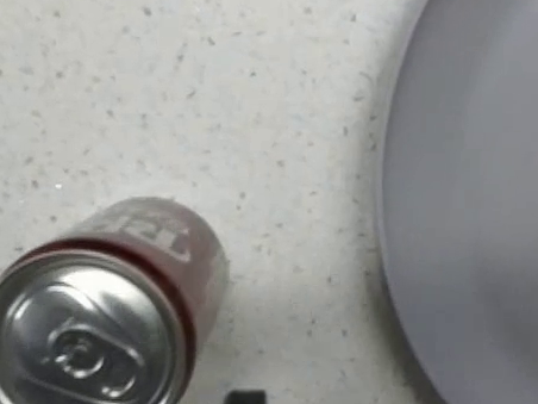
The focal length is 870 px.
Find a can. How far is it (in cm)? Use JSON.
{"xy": [100, 310], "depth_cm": 22.2}
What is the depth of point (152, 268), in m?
0.225
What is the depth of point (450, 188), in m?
0.314
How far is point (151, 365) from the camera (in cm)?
22.6
